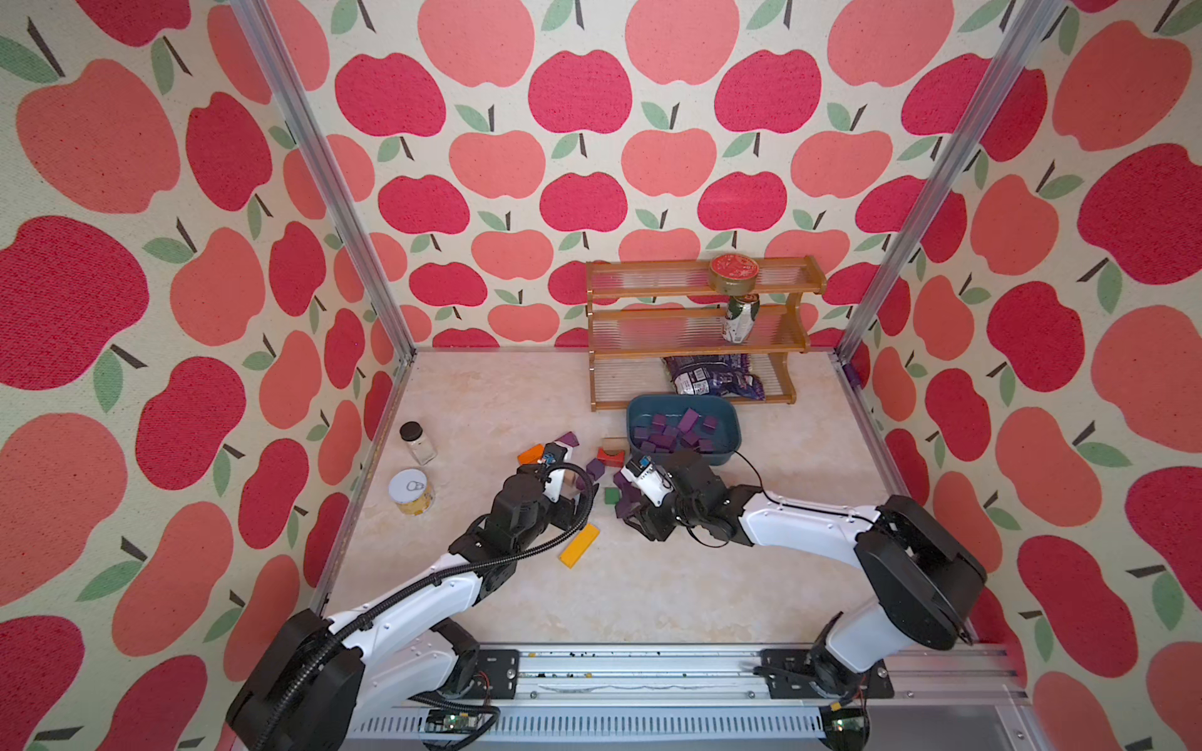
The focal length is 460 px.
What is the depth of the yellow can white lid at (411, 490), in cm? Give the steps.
True size ≈ 10.0 cm
Edge pixels: (394, 472), (428, 507)
Size in pixels = √((428 - 394)² + (507 - 472)²) = 49 px
Depth = focal length · true size / size in pixels = 460 · 10.0 / 49 = 93.9 cm
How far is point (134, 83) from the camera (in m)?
0.536
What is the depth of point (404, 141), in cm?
87.2
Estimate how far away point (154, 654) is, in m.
0.575
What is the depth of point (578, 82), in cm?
81.0
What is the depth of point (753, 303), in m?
0.954
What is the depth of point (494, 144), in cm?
88.2
